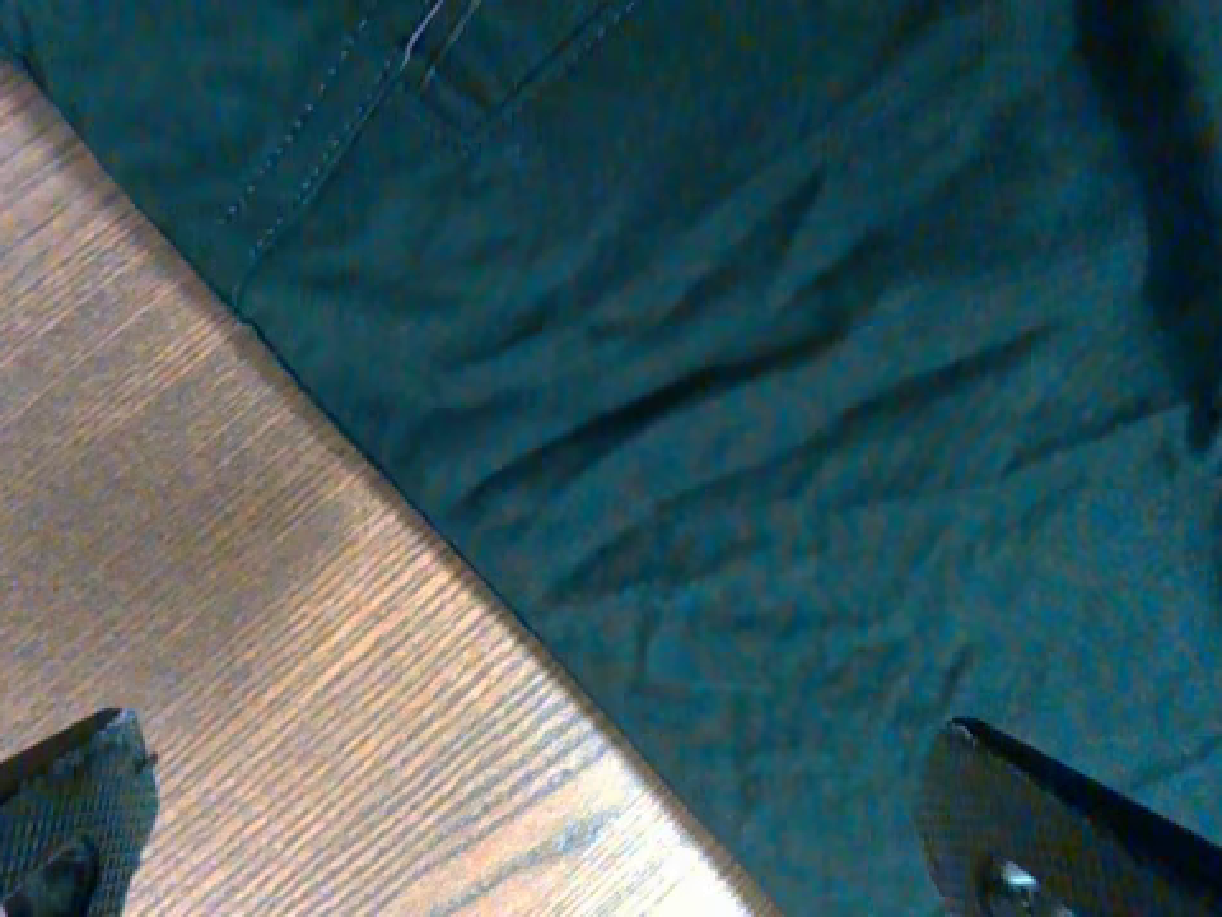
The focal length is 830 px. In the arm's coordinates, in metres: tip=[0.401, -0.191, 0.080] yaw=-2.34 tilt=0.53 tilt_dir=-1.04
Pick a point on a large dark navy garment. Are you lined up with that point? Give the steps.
Large dark navy garment: pixel (810, 306)
Spot straight below the gripper: (472, 643)
Gap right in the image ≈ 0.083 m
Gap up in the image ≈ 0.082 m
Image right, in the arm's axes = (cos(yaw), sin(yaw)) = (cos(-2.34), sin(-2.34)) = (-0.696, -0.718)
Image up, in the arm's axes = (-sin(yaw), cos(yaw)) = (0.718, -0.696)
Move = gap right * image right + gap up * image up = 0.083 * (-0.696, -0.718) + 0.082 * (0.718, -0.696) = (0.001, -0.117) m
Goal = tip + move = (0.401, -0.191) + (0.001, -0.117) = (0.402, -0.308) m
Distance to move = sqrt(0.001^2 + (-0.117)^2) = 0.117 m
Lined up (within 0.02 m)? 0.117 >= 0.02, so no
